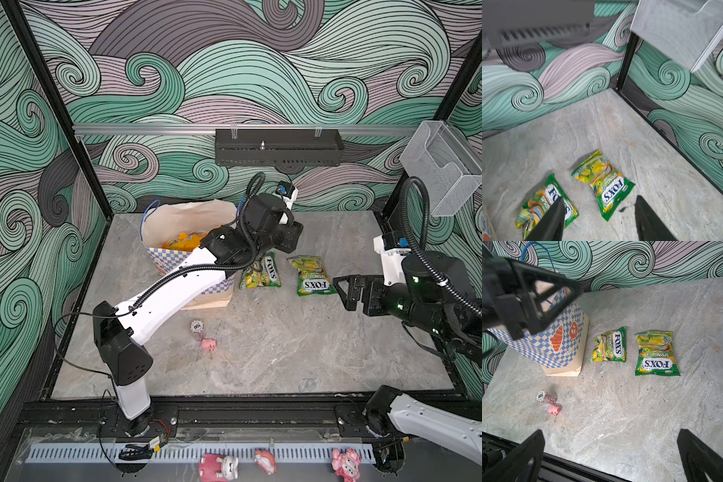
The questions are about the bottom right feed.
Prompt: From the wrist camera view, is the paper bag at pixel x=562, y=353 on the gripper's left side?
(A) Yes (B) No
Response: A

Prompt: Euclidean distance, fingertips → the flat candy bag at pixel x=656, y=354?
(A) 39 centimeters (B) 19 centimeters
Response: A

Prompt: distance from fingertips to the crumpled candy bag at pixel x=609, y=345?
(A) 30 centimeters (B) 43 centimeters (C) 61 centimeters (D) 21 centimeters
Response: B

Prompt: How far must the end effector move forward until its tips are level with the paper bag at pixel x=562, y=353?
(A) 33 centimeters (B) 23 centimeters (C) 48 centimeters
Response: A

